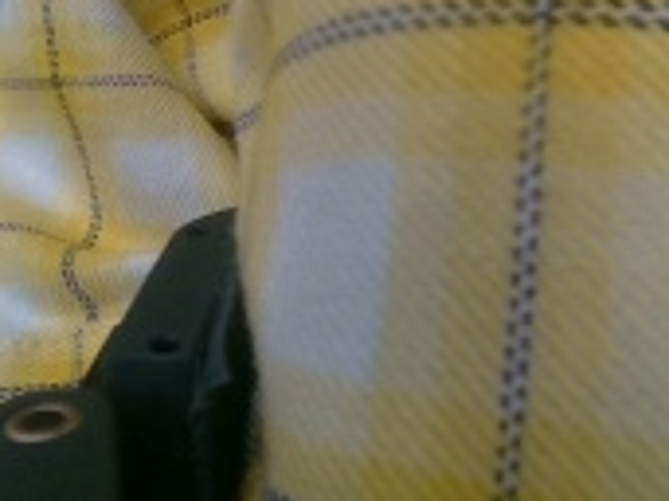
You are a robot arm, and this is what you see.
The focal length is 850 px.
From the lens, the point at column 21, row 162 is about 11.8 centimetres away.
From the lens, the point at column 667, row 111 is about 5.6 centimetres away.
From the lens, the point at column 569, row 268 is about 5.8 centimetres away.
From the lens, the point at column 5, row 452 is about 6.7 centimetres away.
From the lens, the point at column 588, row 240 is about 5.7 centimetres away.
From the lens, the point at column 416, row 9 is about 6.2 centimetres away.
